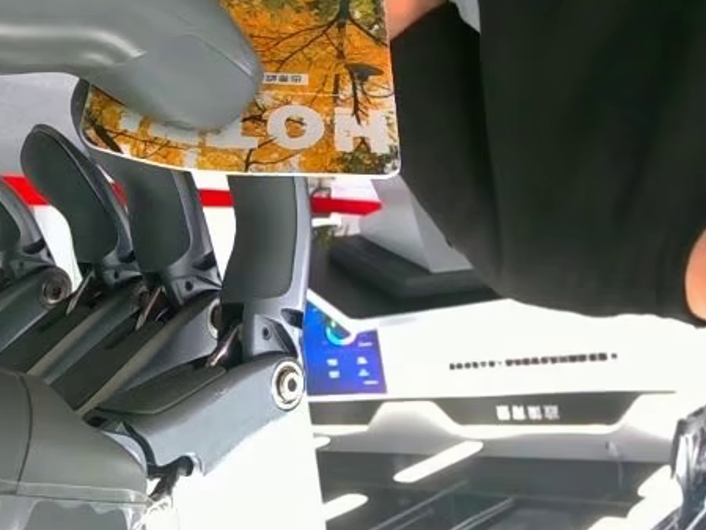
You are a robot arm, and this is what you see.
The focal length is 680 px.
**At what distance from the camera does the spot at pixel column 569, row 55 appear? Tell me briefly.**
Somewhere near 0.599m.

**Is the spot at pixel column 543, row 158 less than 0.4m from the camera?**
no

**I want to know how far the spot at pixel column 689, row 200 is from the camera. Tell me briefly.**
I'd say 0.574m.

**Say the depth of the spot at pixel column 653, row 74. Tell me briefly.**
I'd say 0.576m.

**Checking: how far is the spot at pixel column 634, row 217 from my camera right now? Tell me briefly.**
About 0.593m.

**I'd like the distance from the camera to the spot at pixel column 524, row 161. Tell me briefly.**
Approximately 0.620m.

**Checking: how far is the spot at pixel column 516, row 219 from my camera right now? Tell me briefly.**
Roughly 0.634m.

